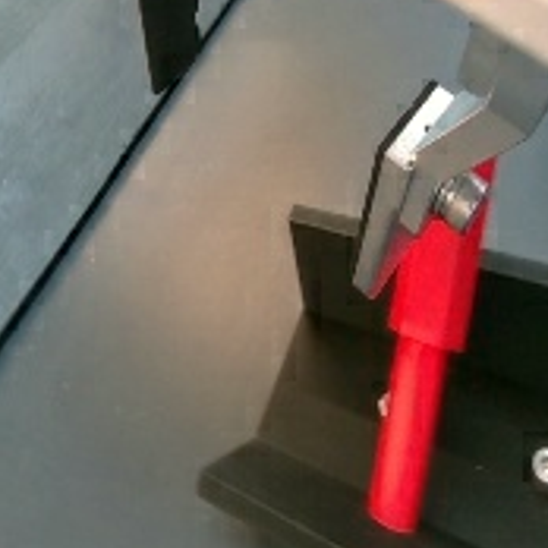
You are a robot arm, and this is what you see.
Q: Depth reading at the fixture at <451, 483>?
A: 6.8 in, roughly.
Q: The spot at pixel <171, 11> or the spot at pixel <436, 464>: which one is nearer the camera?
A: the spot at pixel <171, 11>
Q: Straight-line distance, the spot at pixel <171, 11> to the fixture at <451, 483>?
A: The distance is about 5.9 in.
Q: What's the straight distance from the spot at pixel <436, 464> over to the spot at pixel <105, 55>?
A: They're about 10.6 in apart.
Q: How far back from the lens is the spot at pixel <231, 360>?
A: Estimated at 8.7 in.
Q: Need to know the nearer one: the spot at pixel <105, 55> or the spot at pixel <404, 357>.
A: The spot at pixel <404, 357> is nearer.
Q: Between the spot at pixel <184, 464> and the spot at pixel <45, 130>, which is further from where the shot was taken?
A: The spot at pixel <45, 130> is deeper.
